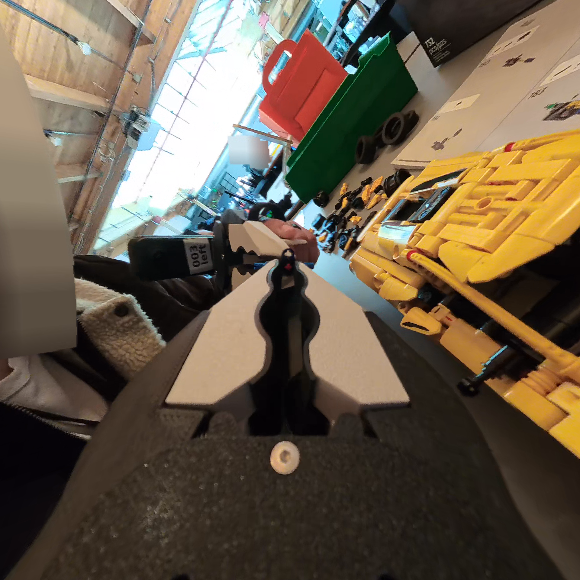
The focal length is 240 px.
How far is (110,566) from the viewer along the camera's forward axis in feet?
0.122

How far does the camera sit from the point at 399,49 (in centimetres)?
75.2

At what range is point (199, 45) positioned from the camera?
15.637ft

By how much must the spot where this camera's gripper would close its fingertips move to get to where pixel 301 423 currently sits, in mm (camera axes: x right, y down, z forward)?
(11, 138, 71)

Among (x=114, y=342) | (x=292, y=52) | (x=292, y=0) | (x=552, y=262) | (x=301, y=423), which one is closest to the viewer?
(x=552, y=262)

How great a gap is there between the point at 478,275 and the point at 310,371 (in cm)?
7.4

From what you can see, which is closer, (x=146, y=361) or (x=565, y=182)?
(x=565, y=182)

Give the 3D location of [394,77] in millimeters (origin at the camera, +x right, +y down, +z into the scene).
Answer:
(184, -373, 427)

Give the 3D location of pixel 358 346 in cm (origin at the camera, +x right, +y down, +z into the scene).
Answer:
(2.3, 1.8, 8.0)

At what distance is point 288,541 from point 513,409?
0.132 meters

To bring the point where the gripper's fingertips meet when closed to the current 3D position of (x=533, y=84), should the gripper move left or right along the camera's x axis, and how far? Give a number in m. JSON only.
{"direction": "right", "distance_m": 0.213}

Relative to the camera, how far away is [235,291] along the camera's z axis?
0.350 ft

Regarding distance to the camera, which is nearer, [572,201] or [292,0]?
[572,201]

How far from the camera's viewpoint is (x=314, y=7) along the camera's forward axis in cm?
440.7

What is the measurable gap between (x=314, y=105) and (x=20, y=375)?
1.085 metres

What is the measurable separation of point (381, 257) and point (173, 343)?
154 mm

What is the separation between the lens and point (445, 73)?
1.260 ft

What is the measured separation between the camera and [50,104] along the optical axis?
3173 millimetres

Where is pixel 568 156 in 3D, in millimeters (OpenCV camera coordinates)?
(103, -49, 90)

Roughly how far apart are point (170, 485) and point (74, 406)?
11.11 inches

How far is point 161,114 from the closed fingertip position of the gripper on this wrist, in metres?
6.419

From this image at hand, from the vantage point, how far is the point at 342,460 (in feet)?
0.161

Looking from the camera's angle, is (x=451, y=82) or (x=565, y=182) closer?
(x=565, y=182)

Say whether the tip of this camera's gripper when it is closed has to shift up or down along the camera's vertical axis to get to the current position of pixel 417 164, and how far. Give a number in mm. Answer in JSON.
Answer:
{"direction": "up", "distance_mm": 138}

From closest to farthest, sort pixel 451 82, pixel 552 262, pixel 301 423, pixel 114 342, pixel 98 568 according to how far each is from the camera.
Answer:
pixel 98 568
pixel 552 262
pixel 301 423
pixel 114 342
pixel 451 82

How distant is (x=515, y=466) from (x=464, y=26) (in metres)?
0.532

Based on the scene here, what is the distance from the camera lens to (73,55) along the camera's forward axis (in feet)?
10.132
